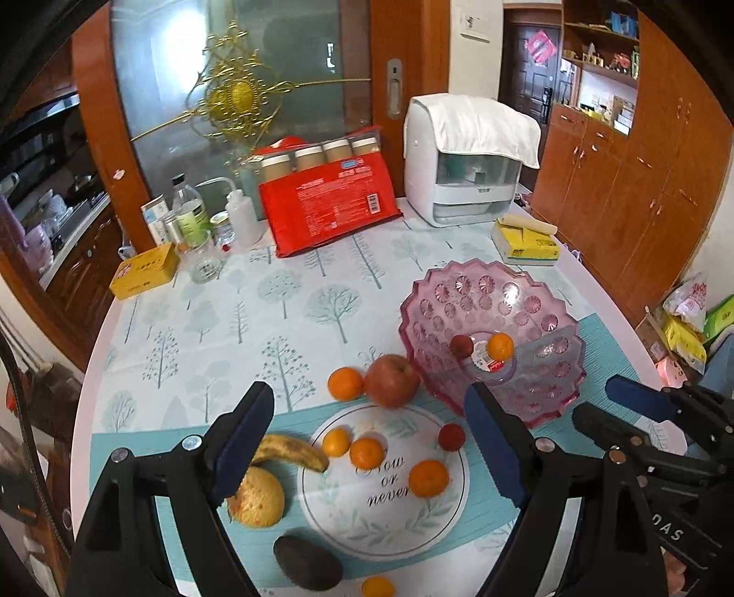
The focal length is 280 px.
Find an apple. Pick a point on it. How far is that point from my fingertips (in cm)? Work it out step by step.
Where the fingertips would meet: pixel (364, 385), depth ~ 13.1 cm
Apple: pixel (391, 380), depth ~ 31.8 cm
Ahead = object depth - fingertip depth = 31.8 - 13.1 = 18.7 cm
Right of the fingertips ~ 3.0 cm
Down from the fingertips ~ 4.5 cm
Straight-line distance = sqrt(ahead**2 + right**2 + down**2) = sqrt(18.7**2 + 3.0**2 + 4.5**2) = 19.5 cm
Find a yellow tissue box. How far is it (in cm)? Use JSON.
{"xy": [149, 270], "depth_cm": 49.2}
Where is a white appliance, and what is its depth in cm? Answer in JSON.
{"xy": [467, 148], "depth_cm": 44.0}
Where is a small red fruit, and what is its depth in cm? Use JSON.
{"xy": [452, 436], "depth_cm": 29.5}
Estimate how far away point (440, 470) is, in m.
0.264
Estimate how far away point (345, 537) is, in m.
0.240
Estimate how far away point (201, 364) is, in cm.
39.3
